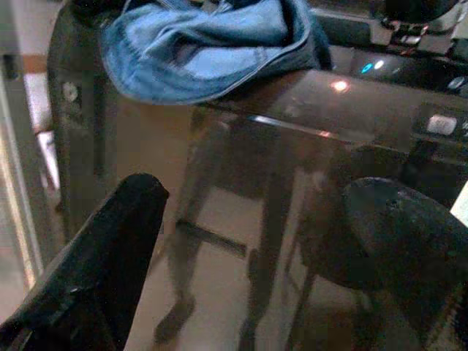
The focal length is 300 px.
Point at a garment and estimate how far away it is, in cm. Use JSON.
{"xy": [205, 51], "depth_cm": 23.9}
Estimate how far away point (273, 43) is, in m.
0.24
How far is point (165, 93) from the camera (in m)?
0.25
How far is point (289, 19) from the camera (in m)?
0.25
